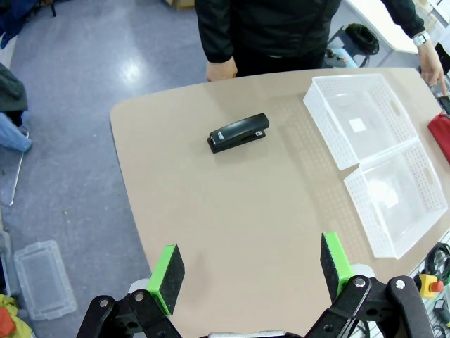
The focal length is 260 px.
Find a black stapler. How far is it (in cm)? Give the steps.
Pixel: (246, 130)
Edges: (208, 143), (268, 123)
Apparent span = √((268 - 208)² + (143 - 123)²) = 63 px
Physical span ≈ 12.0 cm
Distance = focal length × physical span / apparent span = 260 × 12.0 / 63 = 49.5 cm
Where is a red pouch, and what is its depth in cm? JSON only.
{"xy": [439, 124], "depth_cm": 65.8}
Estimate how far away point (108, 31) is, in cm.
168.8
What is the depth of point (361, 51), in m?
1.65
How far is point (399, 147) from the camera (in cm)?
51.8
